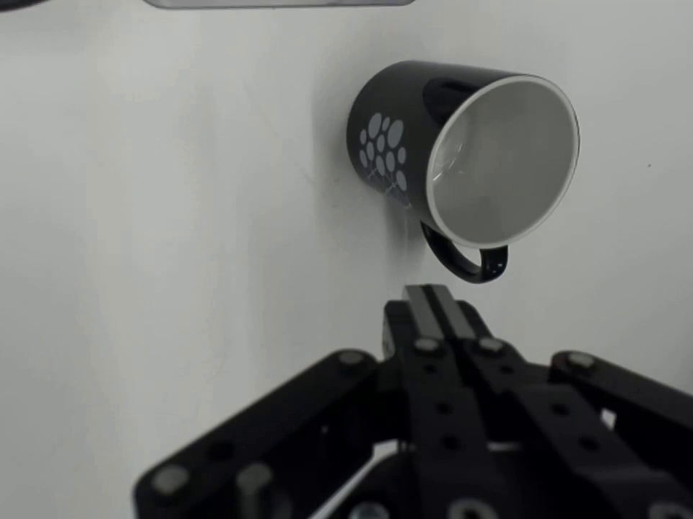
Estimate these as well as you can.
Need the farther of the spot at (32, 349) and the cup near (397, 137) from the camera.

The spot at (32, 349) is further away.

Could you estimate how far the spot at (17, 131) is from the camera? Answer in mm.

I'd say 255 mm.

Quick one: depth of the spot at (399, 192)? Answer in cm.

Around 26.1 cm.

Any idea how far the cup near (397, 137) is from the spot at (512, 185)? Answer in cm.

Looks like 7.6 cm.

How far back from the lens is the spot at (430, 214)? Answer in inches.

Approximately 9.5 in.

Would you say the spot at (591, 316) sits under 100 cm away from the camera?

yep

